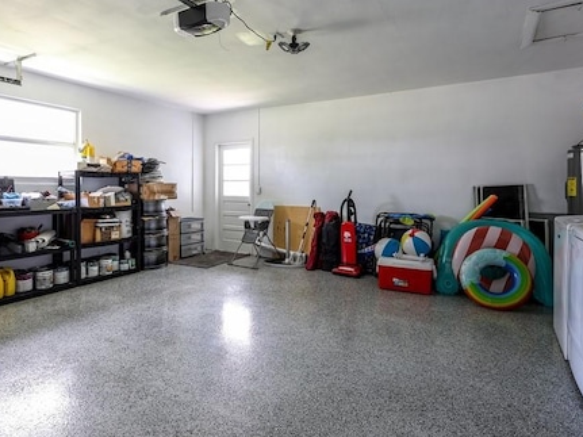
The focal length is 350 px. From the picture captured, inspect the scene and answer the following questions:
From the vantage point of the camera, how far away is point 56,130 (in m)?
4.74

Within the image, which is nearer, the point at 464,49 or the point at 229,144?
the point at 464,49

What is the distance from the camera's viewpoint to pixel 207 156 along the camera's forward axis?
23.1 feet

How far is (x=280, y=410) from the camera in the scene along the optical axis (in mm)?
2109

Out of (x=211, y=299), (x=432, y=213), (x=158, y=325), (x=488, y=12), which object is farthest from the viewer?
(x=432, y=213)

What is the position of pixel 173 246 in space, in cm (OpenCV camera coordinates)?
(-203, 46, 609)

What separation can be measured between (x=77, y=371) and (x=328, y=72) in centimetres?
396

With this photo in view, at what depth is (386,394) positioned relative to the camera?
2.28 meters

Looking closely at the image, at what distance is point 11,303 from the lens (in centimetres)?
392

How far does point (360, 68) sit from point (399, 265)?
246cm

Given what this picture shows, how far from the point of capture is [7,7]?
2.67 metres

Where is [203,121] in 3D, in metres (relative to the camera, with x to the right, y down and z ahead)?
(-1.78, -1.99, 6.97)

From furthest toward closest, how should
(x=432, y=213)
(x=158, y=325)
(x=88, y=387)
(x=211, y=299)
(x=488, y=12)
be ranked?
(x=432, y=213) > (x=211, y=299) > (x=158, y=325) > (x=488, y=12) > (x=88, y=387)

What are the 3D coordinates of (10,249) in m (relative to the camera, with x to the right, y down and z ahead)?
(-3.21, 0.34, 4.00)

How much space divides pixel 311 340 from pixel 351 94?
3906mm

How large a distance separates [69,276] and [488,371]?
468 cm

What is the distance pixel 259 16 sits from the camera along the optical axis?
2844 mm

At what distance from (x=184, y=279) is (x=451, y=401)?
144 inches

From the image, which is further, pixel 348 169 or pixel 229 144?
pixel 229 144

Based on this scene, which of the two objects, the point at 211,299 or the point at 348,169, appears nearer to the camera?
the point at 211,299

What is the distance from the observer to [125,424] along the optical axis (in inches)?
78.2

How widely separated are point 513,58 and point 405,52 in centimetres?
130

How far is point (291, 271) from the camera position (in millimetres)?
5420
